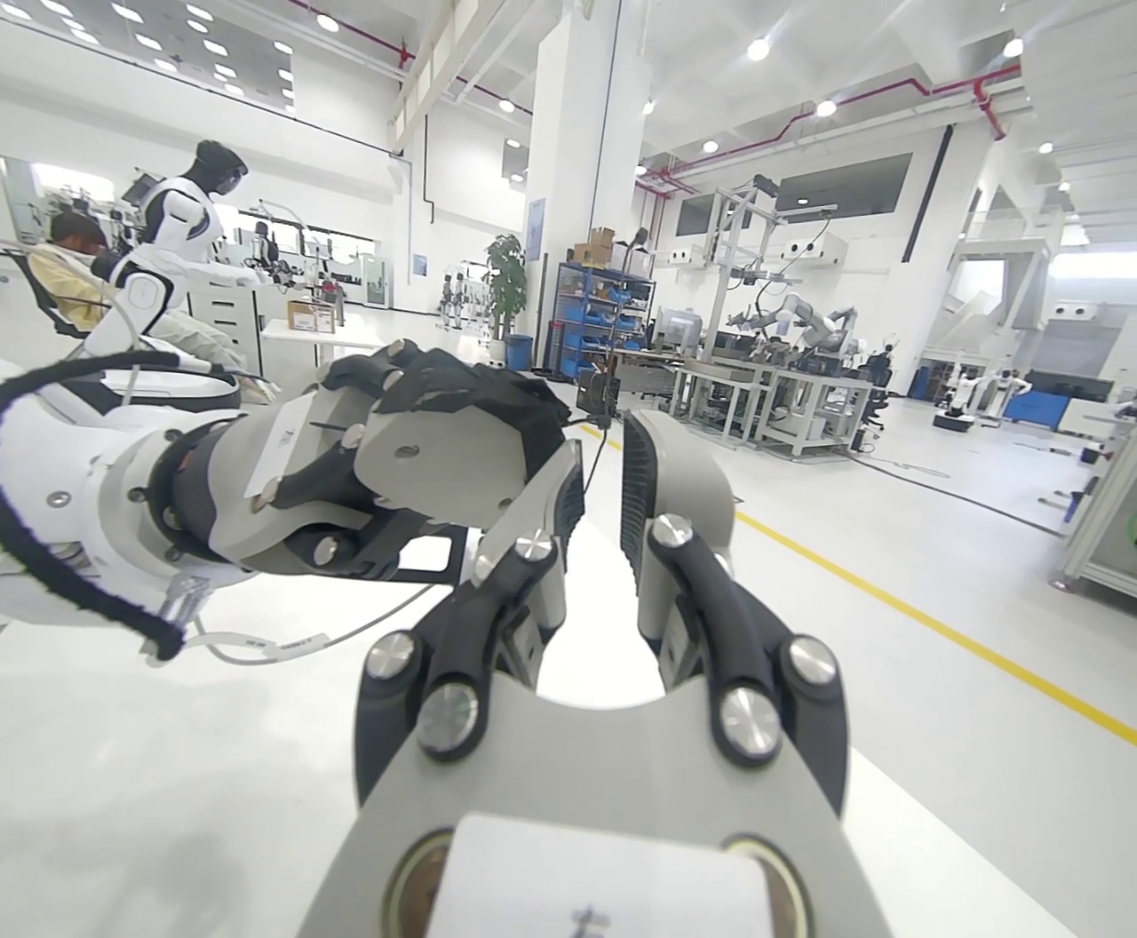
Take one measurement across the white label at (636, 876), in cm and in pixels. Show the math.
Physical span ≈ 3.4 cm
Edge pixels: (443, 876), (763, 876)
Apparent span = 763 - 443 = 320 px
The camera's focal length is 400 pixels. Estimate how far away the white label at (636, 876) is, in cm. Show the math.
Depth = focal length · physical span / apparent span = 400 · 3.4 / 320 = 4.2 cm
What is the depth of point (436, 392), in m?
0.093
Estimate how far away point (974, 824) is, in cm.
93.9
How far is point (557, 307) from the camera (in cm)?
511.4
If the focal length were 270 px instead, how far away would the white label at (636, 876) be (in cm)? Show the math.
Depth = focal length · physical span / apparent span = 270 · 3.4 / 320 = 2.9 cm
